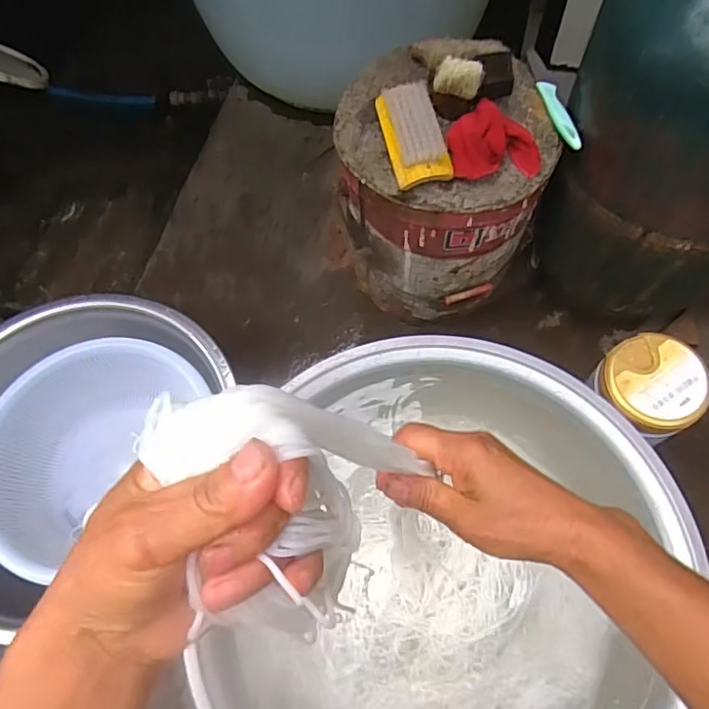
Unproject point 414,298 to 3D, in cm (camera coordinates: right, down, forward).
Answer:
(8.5, -8.0, 82.3)

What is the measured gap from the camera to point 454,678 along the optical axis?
0.628 m

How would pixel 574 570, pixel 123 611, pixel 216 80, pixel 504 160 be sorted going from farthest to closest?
pixel 216 80
pixel 504 160
pixel 574 570
pixel 123 611

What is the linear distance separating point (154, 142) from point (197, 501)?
4.524 feet

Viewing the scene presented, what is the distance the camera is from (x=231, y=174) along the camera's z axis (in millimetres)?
1008

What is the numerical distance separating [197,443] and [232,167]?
890mm

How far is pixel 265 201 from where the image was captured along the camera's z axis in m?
0.995

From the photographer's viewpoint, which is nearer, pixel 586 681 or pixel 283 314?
pixel 586 681

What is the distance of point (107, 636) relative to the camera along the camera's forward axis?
21.3 cm

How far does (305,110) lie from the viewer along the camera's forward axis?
1041 mm

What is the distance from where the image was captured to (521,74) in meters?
0.672

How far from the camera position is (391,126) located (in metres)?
0.623

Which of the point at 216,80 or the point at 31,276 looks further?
the point at 216,80

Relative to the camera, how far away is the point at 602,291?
0.767 m

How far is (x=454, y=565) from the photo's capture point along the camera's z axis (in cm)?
66.9

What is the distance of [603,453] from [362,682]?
1.258ft

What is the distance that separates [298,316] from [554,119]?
46.7cm

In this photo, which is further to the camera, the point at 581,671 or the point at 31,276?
the point at 31,276

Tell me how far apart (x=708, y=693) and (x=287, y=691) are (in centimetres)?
47.4

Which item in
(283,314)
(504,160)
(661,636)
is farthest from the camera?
(283,314)

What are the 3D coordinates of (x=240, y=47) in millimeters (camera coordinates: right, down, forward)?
(-191, -516, 965)

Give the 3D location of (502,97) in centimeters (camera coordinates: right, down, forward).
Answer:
(16.7, -29.1, 64.9)

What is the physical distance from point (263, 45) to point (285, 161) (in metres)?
0.187
